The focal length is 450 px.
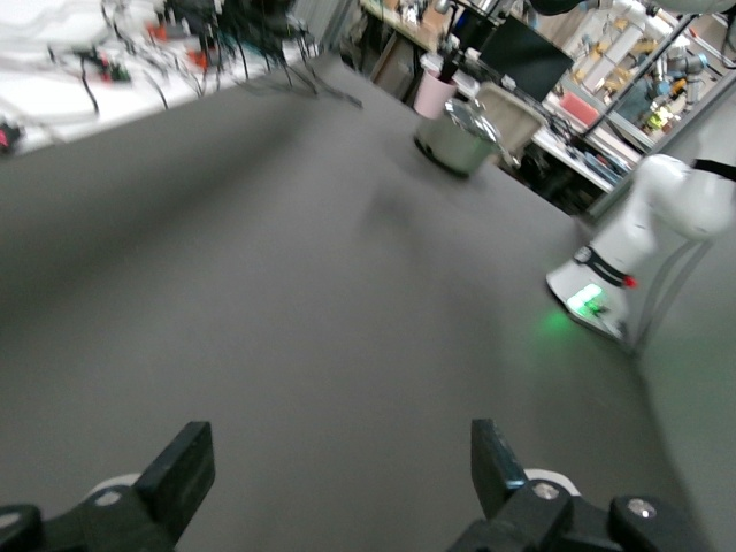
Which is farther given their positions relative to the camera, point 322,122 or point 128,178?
point 322,122

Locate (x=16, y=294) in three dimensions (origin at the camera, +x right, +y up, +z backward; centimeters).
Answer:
(-36.9, -1.5, -45.9)

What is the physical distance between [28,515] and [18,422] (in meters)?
0.374

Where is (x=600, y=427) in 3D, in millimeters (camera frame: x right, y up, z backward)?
(421, -269, -812)

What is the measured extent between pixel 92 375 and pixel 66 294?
107 millimetres

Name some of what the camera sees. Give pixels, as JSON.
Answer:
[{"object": "pink cup", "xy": [435, 93]}]

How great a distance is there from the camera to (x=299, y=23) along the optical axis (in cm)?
152.9

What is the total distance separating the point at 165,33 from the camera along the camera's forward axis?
3.374 ft

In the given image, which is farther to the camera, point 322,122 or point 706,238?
point 322,122

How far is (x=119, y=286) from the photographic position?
1.721 ft

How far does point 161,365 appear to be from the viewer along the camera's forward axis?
48.4 cm

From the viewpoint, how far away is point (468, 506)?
54.9 centimetres

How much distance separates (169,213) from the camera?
65.1 centimetres

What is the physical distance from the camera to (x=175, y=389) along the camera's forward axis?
1.554ft

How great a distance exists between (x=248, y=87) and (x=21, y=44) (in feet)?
1.463

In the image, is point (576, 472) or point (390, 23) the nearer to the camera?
point (576, 472)

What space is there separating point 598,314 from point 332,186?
0.710 metres

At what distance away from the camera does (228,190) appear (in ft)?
2.486
